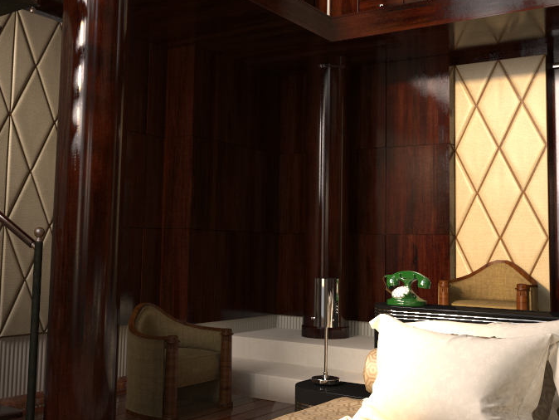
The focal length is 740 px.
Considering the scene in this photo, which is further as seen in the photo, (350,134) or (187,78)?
(350,134)

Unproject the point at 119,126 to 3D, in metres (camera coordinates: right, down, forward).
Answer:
(-0.71, -0.37, 3.25)

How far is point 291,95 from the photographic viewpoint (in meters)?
5.63

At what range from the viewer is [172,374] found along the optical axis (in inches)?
145

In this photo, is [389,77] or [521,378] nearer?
[521,378]

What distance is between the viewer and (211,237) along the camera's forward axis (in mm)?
4937

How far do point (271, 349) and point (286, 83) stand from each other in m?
2.06

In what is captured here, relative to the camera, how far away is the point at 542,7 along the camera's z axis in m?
4.00

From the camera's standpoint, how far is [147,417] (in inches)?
147

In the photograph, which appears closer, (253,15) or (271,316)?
(253,15)

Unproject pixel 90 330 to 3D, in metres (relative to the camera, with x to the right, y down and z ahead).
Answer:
(-0.80, 0.51, 3.13)

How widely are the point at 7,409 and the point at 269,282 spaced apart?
8.59ft

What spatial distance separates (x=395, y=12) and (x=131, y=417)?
279 centimetres

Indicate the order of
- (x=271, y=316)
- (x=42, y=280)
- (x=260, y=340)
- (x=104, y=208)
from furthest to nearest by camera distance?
(x=271, y=316) > (x=260, y=340) > (x=42, y=280) > (x=104, y=208)

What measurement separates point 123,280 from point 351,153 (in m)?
1.87

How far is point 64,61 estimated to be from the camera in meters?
3.23

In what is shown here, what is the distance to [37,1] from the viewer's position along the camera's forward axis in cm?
285

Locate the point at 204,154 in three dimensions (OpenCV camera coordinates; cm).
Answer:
(-50, -37, 487)

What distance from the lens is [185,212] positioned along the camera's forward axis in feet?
15.6

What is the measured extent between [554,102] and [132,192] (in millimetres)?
2784

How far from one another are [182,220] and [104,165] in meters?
1.62

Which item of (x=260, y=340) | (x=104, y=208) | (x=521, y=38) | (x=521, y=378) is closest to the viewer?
(x=521, y=378)

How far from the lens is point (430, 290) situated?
16.2 ft
